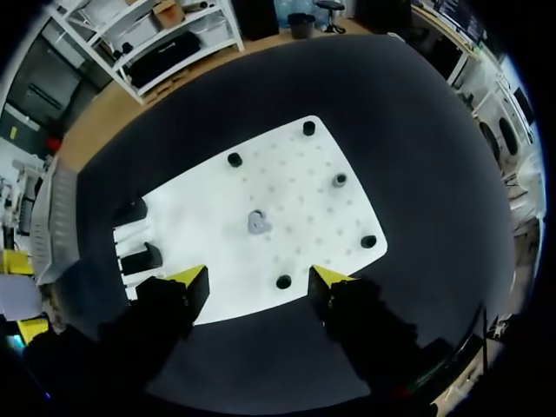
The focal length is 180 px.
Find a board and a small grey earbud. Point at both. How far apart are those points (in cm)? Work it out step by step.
Board: at (218, 200), depth ~ 17.5 cm
Small grey earbud: at (258, 222), depth ~ 13.6 cm
Offset across the image ~ 4.4 cm
Depth offset = 17.5 - 13.6 = 3.9 cm
Distance = sqrt(offset across the image**2 + depth offset**2) = sqrt(4.4**2 + 3.9**2) = 5.9 cm
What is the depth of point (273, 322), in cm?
14.5
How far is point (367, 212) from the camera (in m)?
0.152
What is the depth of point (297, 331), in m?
0.140
